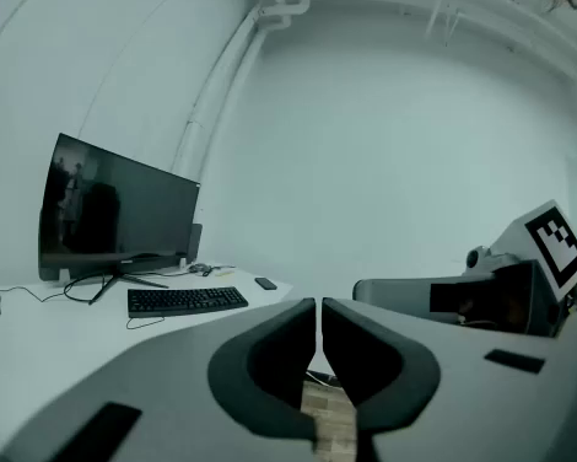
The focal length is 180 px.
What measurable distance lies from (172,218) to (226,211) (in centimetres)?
55.4

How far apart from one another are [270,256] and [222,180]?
64.1 centimetres

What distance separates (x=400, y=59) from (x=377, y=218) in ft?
4.552

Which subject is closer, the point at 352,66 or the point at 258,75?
the point at 352,66

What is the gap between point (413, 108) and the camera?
3.192 feet

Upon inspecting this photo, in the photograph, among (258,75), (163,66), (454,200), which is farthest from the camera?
(258,75)

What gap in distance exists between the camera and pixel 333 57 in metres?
1.129

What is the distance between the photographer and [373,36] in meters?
1.032

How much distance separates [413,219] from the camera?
3.296 feet

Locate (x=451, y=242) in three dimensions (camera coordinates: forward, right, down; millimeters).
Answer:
(942, 1040, 109)

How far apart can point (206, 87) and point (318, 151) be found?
0.825 metres

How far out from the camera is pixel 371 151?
41.83 inches

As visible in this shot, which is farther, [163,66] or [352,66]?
[352,66]

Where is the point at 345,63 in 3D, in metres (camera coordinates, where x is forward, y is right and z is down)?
(1.099, 0.424, -1.356)

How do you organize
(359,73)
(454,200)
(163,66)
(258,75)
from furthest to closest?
(258,75), (359,73), (454,200), (163,66)

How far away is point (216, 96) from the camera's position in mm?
1055

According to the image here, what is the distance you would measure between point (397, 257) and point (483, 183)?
0.852 meters

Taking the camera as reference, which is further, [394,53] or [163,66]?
[394,53]

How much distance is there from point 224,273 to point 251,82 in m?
1.525

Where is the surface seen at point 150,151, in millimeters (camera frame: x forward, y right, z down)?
(799, -712, -373)

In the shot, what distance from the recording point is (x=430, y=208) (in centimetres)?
97.2

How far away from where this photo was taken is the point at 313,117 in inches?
45.76

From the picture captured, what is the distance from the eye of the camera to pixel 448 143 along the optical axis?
914 millimetres
